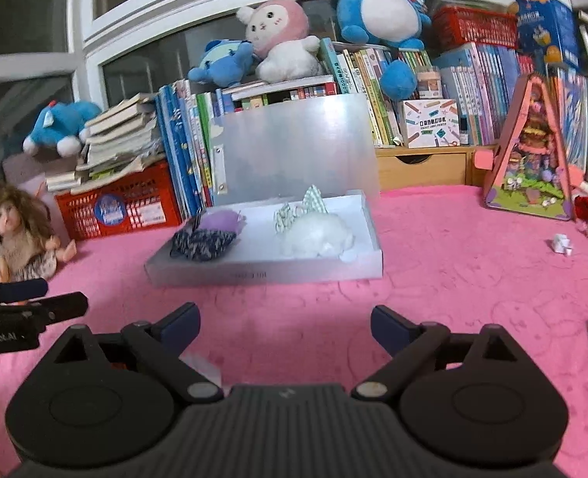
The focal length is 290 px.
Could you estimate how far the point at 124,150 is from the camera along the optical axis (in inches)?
20.06

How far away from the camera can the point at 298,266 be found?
1.033 ft

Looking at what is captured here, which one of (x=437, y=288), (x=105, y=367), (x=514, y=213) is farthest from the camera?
(x=514, y=213)

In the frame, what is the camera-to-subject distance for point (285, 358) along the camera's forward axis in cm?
22.9

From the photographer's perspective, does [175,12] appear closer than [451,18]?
No

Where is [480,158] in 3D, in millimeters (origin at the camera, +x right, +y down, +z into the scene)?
(341, -146, 435)

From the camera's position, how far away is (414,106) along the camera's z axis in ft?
1.60

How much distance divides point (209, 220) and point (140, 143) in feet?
0.81

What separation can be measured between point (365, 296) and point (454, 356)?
21.1cm

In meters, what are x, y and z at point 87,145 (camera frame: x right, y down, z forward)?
(-0.493, -0.223, 0.535)

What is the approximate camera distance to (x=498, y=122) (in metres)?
0.49

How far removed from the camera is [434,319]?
239 millimetres

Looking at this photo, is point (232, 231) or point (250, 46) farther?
point (250, 46)

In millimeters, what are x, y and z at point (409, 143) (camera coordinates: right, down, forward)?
(228, -189, 518)

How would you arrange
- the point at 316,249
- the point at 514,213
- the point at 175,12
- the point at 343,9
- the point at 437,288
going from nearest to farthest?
the point at 437,288 < the point at 316,249 < the point at 514,213 < the point at 343,9 < the point at 175,12

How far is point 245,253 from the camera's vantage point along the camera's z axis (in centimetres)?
41.4

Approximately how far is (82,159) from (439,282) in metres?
0.75

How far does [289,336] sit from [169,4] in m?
0.88

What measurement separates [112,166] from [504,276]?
0.71m

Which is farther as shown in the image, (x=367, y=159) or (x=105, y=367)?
(x=367, y=159)

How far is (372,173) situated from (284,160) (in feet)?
0.54

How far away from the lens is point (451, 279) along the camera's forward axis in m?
0.28

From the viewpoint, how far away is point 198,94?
1.750ft
